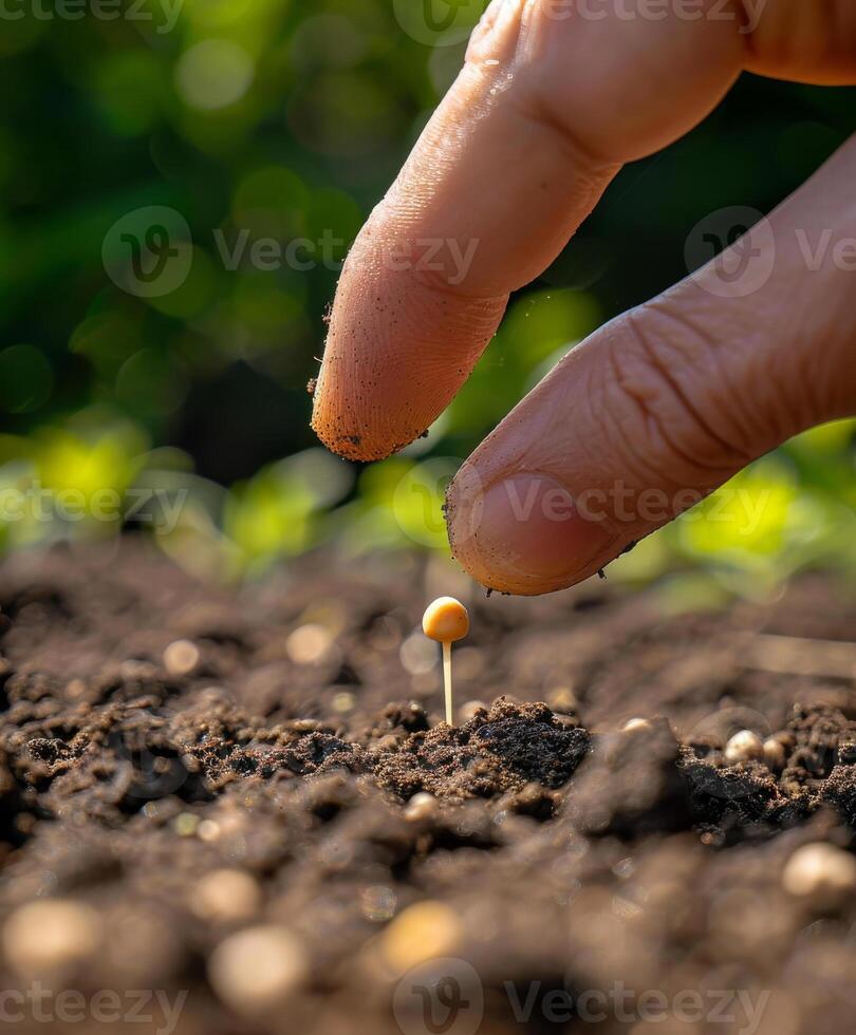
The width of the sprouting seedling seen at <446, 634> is 0.5 cm.
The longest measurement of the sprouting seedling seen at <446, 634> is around 1.7 cm.
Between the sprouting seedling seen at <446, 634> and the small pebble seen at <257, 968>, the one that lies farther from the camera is the sprouting seedling.
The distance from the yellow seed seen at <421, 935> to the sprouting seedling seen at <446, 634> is 6.4 cm.
